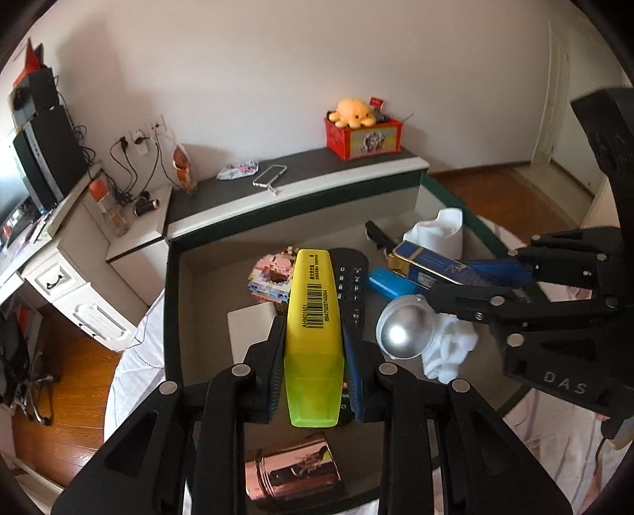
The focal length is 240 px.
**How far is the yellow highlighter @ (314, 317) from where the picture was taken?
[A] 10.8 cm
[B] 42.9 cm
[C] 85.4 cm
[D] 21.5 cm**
[A] 10.8 cm

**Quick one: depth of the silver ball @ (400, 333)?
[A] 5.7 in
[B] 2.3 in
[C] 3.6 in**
[A] 5.7 in

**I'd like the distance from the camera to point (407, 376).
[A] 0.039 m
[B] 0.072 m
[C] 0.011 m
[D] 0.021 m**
[B] 0.072 m

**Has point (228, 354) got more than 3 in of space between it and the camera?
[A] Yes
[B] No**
[A] Yes

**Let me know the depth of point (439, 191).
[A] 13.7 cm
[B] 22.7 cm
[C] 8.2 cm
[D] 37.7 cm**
[B] 22.7 cm

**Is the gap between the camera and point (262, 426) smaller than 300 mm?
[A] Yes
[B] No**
[A] Yes

